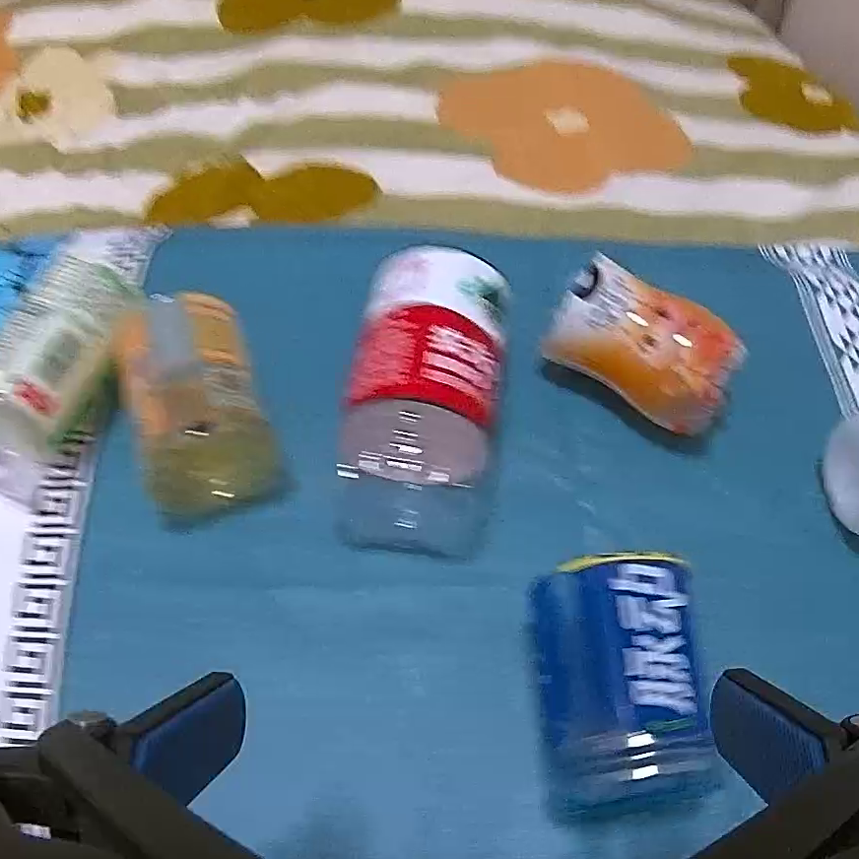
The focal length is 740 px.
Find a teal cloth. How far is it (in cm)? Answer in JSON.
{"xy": [346, 646], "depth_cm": 28.9}
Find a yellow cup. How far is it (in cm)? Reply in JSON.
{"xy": [196, 411], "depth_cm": 26.3}
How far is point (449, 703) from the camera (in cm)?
28.4
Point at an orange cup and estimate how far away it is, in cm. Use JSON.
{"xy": [641, 342], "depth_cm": 31.1}
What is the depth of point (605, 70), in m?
0.809
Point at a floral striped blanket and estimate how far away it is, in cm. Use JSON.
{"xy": [393, 75], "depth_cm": 76.8}
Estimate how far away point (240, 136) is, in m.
0.712
